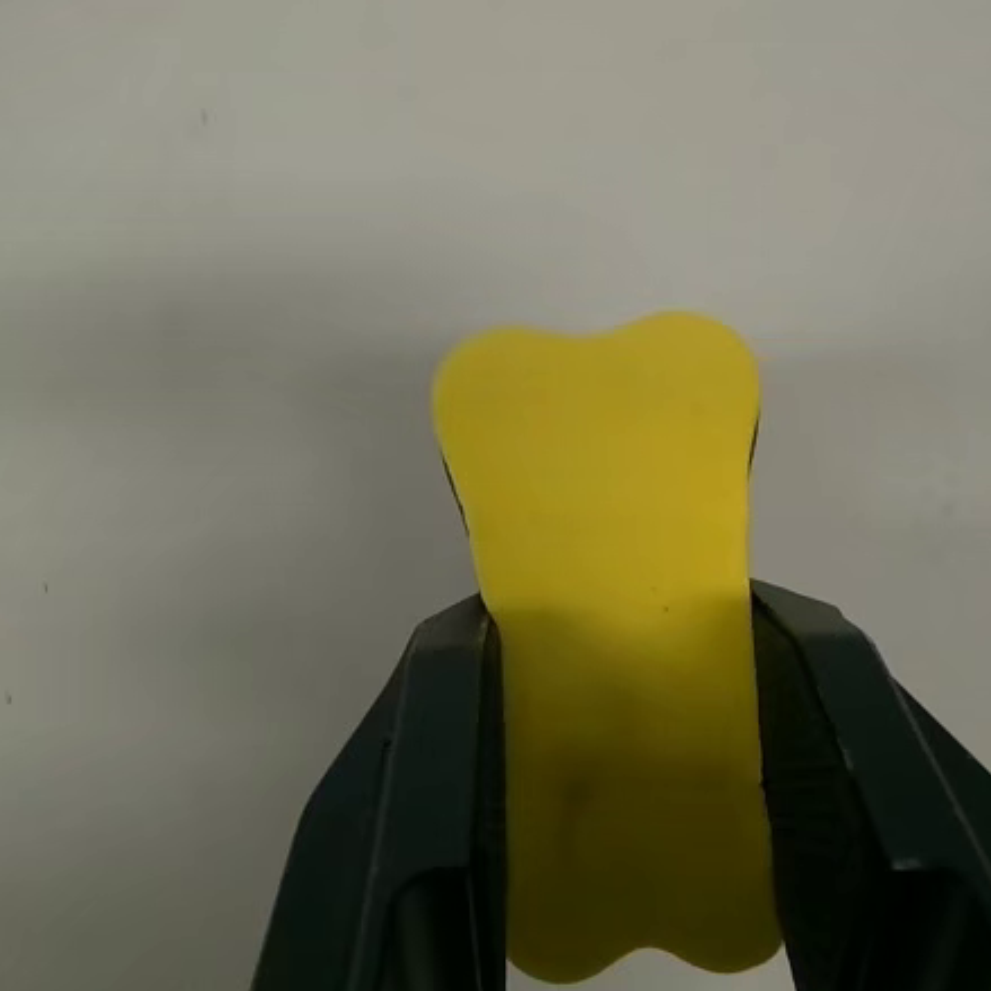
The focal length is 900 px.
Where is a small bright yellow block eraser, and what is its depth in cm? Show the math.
Pixel: (594, 450)
Edge pixels: (591, 337), (632, 950)
Span in pixels = √((632 - 591)² + (950 - 337)²) = 614 px
Physical span ≈ 6.1 cm
Depth = focal length · physical span / span in pixels = 900 · 6.1 / 614 = 8.9 cm
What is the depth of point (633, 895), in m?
0.09
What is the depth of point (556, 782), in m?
0.09
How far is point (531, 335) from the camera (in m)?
0.09
